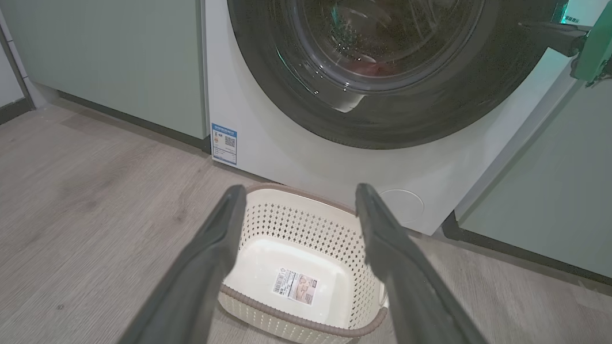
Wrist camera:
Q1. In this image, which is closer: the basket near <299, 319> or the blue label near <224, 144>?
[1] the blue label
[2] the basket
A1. [2]

